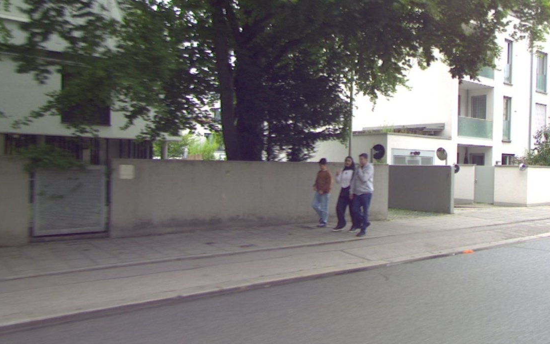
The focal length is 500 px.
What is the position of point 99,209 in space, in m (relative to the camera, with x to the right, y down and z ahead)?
(-3.26, 0.68, 9.62)

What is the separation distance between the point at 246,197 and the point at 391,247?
356 centimetres

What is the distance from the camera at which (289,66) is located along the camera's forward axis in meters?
12.9

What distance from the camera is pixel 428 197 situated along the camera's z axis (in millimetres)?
16787

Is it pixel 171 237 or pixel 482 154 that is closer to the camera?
pixel 171 237

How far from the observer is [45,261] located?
749 centimetres

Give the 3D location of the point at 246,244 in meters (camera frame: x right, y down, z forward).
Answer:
(-0.51, 1.28, 9.14)

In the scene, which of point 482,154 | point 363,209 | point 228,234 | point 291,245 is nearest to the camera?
point 291,245

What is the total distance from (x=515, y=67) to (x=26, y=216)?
24.0 m

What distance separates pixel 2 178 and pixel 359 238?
6606mm

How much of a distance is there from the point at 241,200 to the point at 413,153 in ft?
36.7

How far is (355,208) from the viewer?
35.5 feet

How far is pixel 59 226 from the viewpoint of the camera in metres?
9.26

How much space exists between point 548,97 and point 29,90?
25.9 metres

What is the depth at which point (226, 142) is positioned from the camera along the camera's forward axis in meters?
12.8

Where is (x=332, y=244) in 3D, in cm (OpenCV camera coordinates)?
(113, 136, 959)

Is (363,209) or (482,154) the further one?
(482,154)

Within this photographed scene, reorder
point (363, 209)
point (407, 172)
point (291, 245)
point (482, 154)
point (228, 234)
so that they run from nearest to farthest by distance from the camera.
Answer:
1. point (291, 245)
2. point (228, 234)
3. point (363, 209)
4. point (407, 172)
5. point (482, 154)

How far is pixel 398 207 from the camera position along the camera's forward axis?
57.9ft

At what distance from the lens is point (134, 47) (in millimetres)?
7602

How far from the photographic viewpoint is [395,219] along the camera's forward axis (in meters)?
13.7

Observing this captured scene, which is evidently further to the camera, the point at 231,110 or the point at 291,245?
the point at 231,110

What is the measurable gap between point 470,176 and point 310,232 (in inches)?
524
